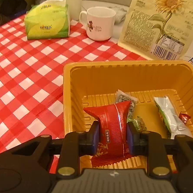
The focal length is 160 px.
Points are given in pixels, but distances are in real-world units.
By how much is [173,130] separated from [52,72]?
292mm

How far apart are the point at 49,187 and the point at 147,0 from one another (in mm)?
450

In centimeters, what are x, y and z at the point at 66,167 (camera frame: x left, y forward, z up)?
(1.3, 6.4, -3.1)

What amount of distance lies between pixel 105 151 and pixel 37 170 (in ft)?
0.296

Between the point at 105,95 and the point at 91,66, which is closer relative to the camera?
the point at 91,66

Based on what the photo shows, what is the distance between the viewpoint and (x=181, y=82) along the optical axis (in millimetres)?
336

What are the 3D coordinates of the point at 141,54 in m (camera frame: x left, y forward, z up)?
(-0.127, 0.436, 0.119)

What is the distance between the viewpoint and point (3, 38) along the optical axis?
0.465 m

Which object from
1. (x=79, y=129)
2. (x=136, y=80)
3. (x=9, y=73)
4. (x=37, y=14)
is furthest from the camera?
(x=37, y=14)

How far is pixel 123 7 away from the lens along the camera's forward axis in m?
0.665

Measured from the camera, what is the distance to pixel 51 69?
378 millimetres

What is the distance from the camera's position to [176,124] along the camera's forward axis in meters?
0.270

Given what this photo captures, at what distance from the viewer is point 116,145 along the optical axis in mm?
140

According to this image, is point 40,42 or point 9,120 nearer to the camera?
point 9,120

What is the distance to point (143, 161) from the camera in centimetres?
25.0

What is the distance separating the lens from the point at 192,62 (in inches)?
15.41

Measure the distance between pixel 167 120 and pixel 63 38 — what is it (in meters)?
0.374

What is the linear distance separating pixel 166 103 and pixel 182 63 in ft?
0.346

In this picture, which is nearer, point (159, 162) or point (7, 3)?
point (159, 162)

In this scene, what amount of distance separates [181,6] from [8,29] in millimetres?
579

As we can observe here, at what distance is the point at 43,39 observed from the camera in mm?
462

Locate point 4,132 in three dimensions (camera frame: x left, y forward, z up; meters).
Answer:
(0.177, 0.266, -0.070)

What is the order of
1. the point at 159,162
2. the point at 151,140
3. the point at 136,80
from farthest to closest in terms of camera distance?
1. the point at 136,80
2. the point at 151,140
3. the point at 159,162
